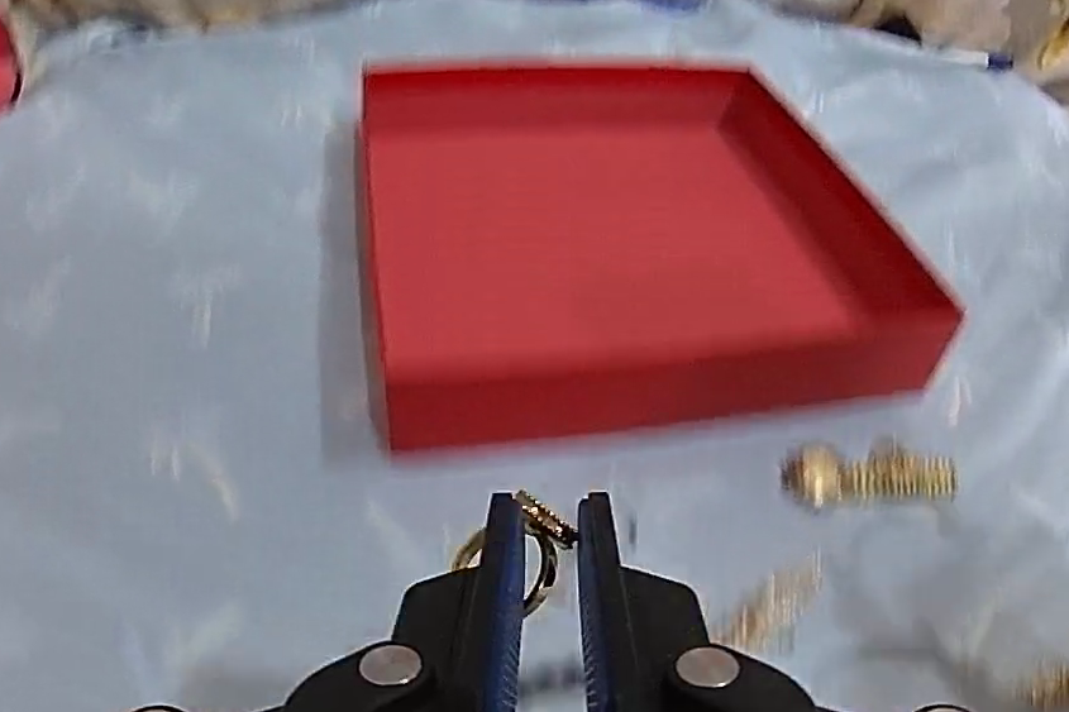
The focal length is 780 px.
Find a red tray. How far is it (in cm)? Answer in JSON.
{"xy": [635, 242], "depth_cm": 39.6}
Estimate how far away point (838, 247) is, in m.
0.40
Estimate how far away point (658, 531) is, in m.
0.27
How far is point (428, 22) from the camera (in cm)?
54.4
